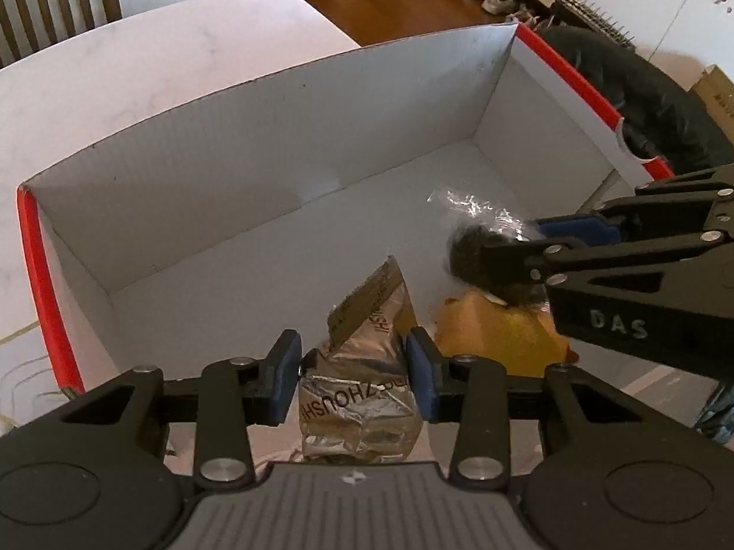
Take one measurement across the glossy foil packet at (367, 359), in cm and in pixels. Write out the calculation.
Real size ≈ 2.9 cm
Endpoints: (306, 363), (404, 358)
Size in pixels = √((404 - 306)² + (363 - 358)²) = 98 px
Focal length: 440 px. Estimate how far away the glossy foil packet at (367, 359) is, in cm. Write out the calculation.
Distance from the camera = focal length · real size / size in pixels = 440 · 2.9 / 98 = 13.0 cm
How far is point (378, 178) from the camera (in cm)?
28.6
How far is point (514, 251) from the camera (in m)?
0.168
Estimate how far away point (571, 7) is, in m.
1.343
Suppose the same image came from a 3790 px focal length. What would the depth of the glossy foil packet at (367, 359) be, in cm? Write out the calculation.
Distance from the camera = focal length · real size / size in pixels = 3790 · 2.9 / 98 = 112.2 cm
